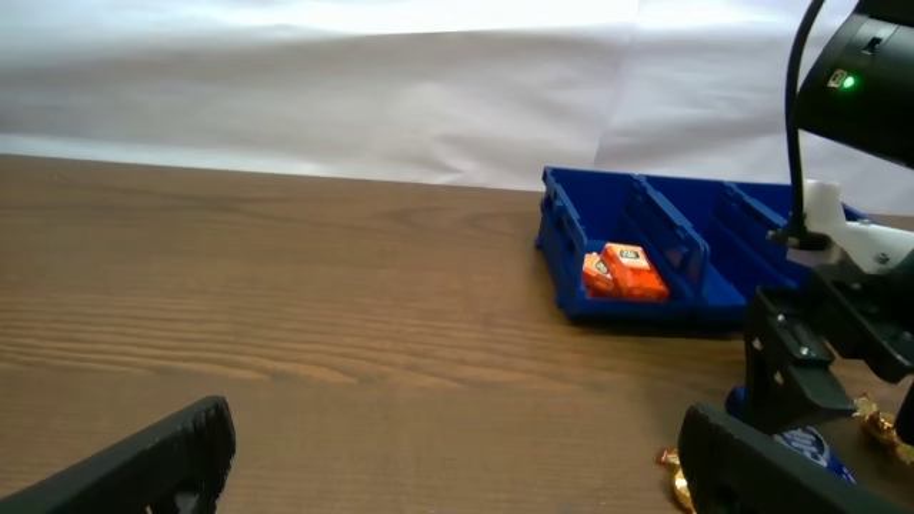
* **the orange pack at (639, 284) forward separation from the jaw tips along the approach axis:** 10.5in
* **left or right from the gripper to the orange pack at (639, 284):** right
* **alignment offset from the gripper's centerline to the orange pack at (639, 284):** 5.5in to the right and 4.5in down
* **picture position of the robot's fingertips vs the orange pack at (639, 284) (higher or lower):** lower
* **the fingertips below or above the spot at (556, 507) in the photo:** above
